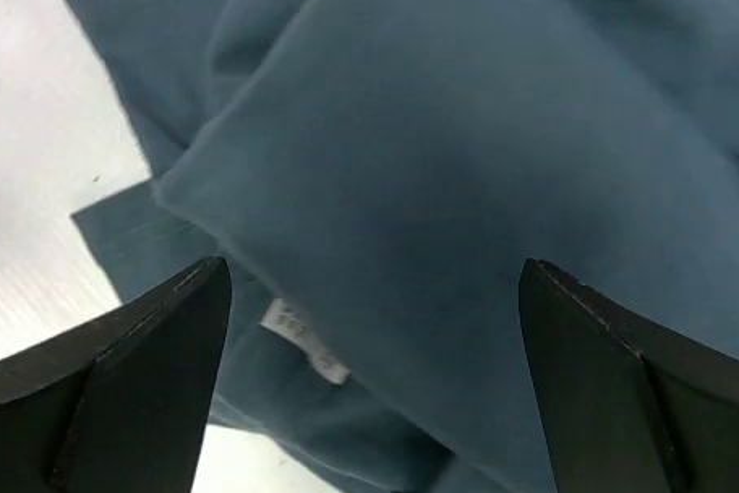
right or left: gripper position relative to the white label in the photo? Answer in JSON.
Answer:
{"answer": "right"}
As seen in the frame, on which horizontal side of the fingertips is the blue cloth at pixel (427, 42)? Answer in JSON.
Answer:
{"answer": "right"}
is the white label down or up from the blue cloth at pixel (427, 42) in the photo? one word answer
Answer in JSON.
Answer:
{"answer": "down"}
